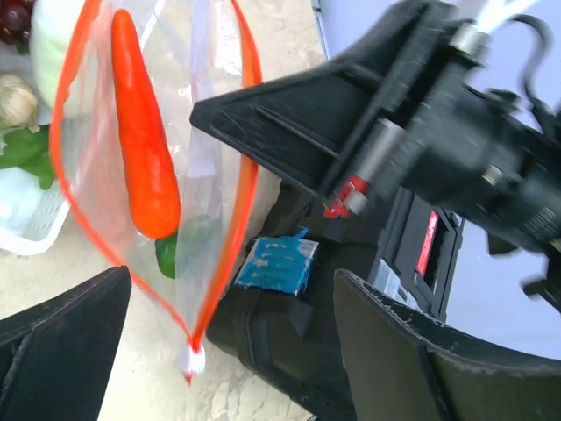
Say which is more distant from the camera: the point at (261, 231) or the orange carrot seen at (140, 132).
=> point at (261, 231)
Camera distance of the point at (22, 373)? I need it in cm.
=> 7.2
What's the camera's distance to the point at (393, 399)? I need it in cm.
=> 8.9
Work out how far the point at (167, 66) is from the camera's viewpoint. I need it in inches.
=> 17.5
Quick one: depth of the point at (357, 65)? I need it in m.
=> 0.175
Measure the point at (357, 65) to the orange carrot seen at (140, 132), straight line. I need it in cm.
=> 17.4
